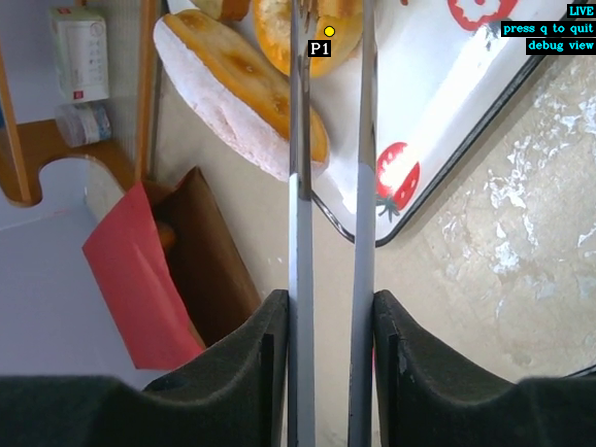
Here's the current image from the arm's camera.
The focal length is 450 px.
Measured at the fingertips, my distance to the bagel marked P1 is 20.4 cm.
